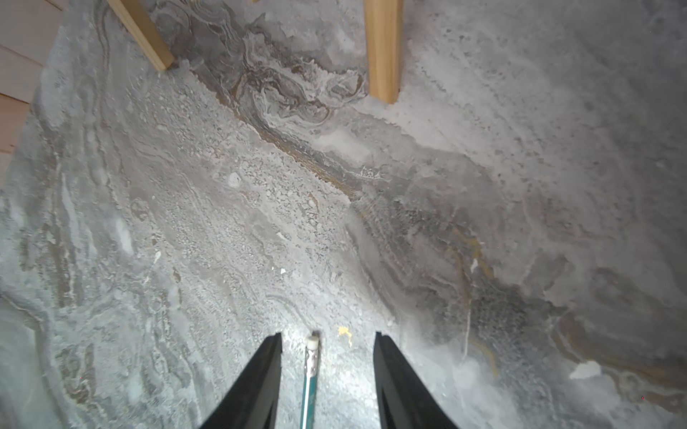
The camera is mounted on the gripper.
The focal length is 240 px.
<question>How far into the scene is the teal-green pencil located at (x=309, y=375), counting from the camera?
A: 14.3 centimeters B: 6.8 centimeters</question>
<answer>A</answer>
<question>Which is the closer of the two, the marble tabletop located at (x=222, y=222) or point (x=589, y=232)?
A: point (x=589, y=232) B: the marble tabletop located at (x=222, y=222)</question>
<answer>A</answer>
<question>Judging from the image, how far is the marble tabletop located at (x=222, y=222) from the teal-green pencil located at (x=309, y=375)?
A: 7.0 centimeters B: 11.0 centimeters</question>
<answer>B</answer>
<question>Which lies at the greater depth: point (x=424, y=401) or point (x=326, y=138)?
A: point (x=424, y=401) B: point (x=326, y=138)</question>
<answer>B</answer>
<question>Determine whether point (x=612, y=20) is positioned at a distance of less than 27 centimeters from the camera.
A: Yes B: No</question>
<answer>A</answer>
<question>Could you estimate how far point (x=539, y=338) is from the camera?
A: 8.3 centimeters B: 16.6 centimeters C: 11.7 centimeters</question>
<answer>C</answer>
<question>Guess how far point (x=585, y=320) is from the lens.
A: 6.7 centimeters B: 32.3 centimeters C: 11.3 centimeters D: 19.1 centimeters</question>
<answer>C</answer>
